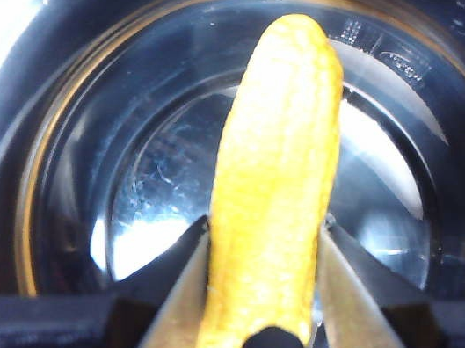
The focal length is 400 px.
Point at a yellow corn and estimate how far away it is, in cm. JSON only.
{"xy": [279, 144], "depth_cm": 11.0}
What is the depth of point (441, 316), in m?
0.062
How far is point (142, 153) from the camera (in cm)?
18.9
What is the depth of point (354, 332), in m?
0.097
